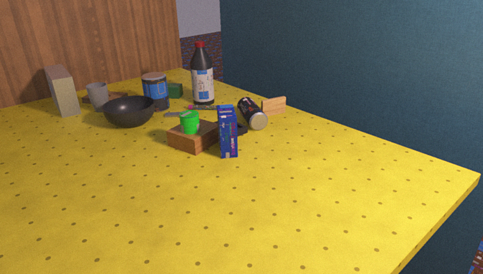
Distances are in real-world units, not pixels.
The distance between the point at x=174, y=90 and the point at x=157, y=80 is 14.0 centimetres.
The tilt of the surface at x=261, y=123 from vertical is 0°.
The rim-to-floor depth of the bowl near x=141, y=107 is 5.4 centimetres.
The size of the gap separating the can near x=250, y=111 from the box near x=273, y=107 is 1.1 centimetres.
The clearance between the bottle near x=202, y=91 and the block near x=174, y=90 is 6.0 centimetres.
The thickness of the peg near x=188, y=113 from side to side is 4.7 centimetres.
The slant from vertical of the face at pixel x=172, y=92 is 0°.
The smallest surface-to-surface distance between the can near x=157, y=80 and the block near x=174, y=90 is 5.5 centimetres.
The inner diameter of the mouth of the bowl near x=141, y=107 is 13.7 centimetres.
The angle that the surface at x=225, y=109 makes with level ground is 0°.
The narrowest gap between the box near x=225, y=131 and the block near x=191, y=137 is 0.5 centimetres.
